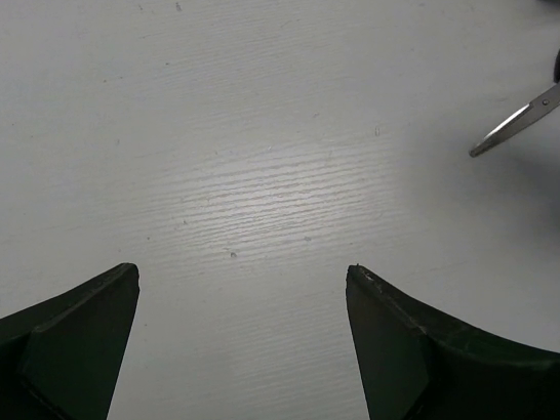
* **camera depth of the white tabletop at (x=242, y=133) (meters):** 0.306
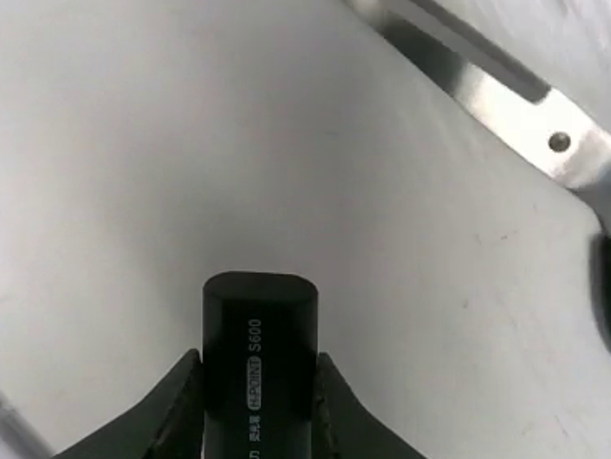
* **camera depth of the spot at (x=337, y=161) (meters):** 0.159
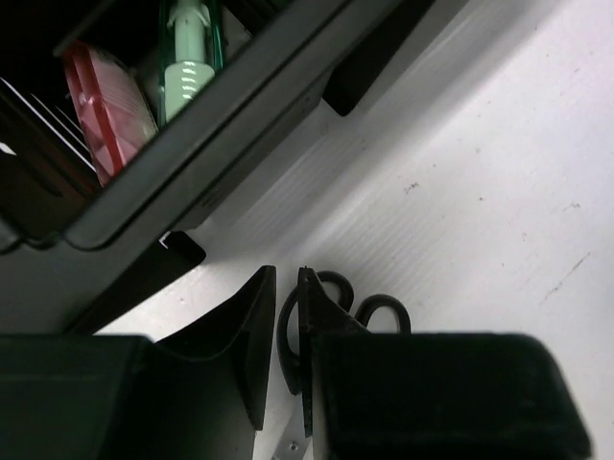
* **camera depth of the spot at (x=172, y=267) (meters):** 0.151
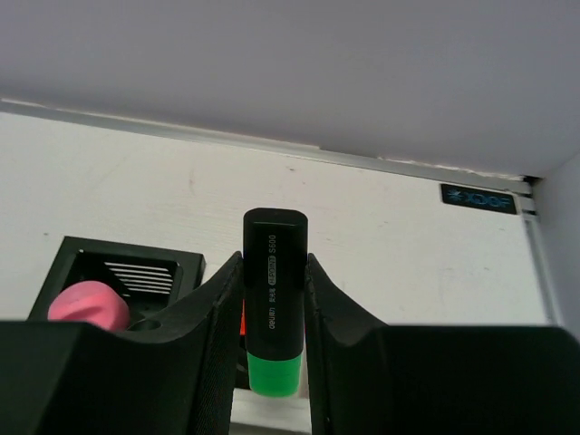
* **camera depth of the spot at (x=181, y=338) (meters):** 0.064
